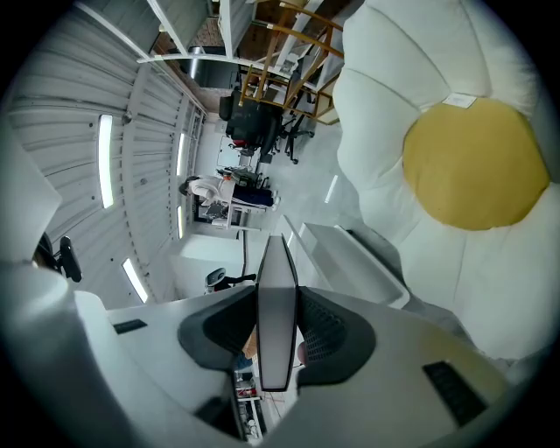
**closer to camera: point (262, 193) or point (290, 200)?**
Point (290, 200)

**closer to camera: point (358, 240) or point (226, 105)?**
Point (358, 240)

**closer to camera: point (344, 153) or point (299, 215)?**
Point (344, 153)

